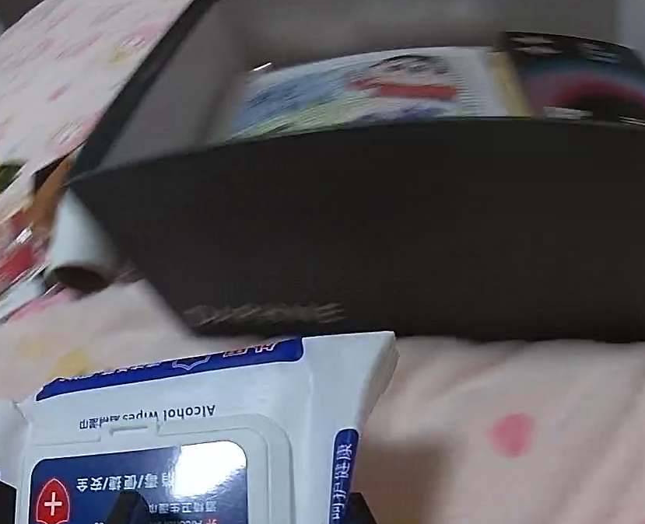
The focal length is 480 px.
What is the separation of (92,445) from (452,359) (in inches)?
5.59

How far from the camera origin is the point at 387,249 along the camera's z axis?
0.557 ft

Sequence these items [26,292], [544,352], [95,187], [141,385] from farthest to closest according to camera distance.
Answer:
[26,292] > [544,352] > [95,187] > [141,385]

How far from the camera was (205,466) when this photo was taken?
0.369ft

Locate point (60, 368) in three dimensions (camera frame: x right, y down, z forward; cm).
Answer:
(-14.3, 5.4, 23.0)

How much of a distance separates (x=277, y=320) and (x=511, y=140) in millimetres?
133

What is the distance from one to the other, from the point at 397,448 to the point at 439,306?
0.191 feet

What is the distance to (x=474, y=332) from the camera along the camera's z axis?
7.75 inches

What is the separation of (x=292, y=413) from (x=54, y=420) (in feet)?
0.270

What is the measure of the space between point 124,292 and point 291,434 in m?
0.182

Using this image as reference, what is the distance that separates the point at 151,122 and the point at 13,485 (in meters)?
0.175

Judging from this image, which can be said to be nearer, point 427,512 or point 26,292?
point 427,512

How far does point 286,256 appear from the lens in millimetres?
181

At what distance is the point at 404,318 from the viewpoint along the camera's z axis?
20.0 cm

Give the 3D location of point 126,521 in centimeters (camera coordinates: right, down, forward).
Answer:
(-4.2, 5.5, 8.6)

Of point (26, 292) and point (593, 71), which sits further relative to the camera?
point (26, 292)

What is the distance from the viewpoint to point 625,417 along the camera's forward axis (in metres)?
0.152

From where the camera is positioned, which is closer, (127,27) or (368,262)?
(368,262)

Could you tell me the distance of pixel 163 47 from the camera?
0.792ft

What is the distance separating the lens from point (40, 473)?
0.395 feet

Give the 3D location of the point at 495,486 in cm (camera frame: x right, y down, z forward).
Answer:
(6.3, 7.3, 14.7)

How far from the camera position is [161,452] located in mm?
117

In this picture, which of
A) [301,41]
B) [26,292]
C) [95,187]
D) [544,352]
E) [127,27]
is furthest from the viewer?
[127,27]
